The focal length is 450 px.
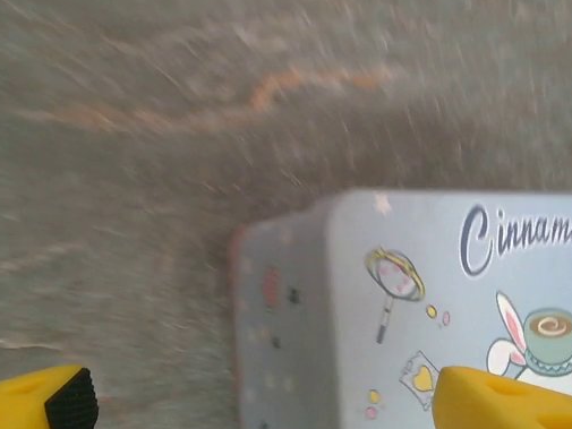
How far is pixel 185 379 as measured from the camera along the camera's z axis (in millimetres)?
168

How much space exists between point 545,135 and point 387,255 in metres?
0.240

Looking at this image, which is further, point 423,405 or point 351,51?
point 351,51

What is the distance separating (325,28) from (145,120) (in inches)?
4.23

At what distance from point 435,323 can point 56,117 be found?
147mm

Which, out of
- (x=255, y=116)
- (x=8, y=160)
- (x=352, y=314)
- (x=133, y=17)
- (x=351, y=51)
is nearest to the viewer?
(x=352, y=314)

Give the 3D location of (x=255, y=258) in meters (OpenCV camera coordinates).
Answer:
(-0.012, 0.016, 0.165)

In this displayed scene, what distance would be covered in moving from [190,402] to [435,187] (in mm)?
168

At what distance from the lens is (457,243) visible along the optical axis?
0.141 metres

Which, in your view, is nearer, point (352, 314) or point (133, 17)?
point (352, 314)

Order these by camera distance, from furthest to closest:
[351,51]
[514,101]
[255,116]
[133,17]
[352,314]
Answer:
[514,101] > [351,51] > [255,116] > [133,17] > [352,314]

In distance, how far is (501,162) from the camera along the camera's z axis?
11.06 inches

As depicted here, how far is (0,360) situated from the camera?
0.139 meters

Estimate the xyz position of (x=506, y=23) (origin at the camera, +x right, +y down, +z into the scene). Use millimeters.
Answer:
(146, -127, 305)

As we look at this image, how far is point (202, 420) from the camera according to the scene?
16.9 centimetres

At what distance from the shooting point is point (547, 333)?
157 mm

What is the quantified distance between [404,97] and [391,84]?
0.036ft

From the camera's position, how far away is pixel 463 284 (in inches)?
5.52

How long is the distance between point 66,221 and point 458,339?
13.6 cm

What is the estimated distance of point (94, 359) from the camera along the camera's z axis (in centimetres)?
15.3

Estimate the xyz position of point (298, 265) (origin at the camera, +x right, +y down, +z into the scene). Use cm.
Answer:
(0.3, 1.5, 13.1)

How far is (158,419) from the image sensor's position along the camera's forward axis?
0.160 metres

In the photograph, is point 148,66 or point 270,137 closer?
point 148,66
